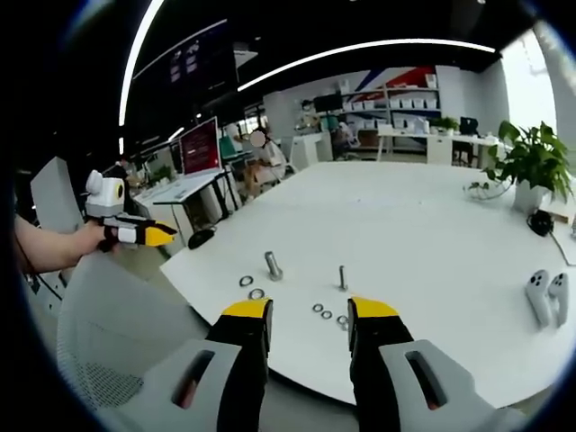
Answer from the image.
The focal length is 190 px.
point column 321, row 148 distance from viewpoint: 4.206 m.
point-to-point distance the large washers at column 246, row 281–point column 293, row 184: 0.668 m.
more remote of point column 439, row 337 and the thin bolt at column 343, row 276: The thin bolt at column 343, row 276.
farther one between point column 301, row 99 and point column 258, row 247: Point column 301, row 99.
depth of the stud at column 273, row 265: 0.388 m.
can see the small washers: Yes.
